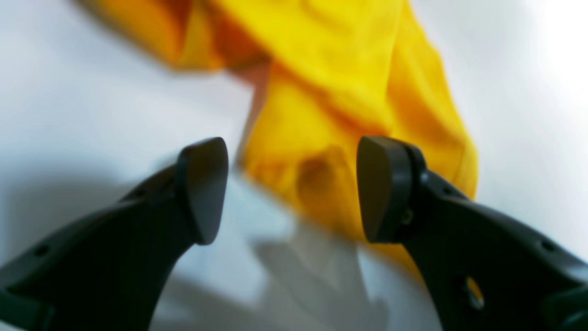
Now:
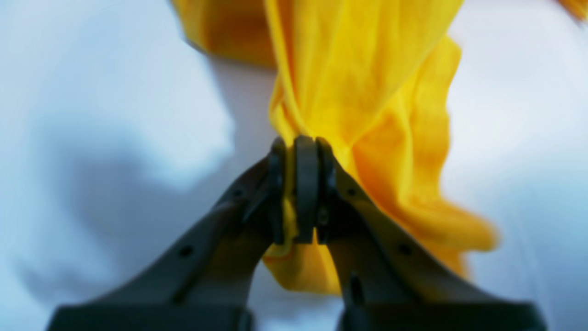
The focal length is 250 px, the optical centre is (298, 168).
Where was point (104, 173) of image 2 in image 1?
out of view
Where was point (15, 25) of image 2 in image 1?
out of view
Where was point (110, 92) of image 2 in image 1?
out of view
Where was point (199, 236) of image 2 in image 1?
on the gripper
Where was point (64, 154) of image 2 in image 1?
out of view
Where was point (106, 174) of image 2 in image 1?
out of view
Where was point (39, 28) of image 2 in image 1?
out of view
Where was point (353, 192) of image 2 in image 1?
on the gripper
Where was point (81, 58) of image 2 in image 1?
out of view
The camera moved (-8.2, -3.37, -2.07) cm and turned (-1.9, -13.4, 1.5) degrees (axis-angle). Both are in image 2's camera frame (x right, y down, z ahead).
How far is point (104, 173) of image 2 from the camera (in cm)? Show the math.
Match in image 1: out of view, so can't triangulate
Depth by eye ≈ 14.3 cm
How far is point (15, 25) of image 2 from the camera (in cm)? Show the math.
Match in image 1: out of view, so can't triangulate
Depth by eye ≈ 17.0 cm
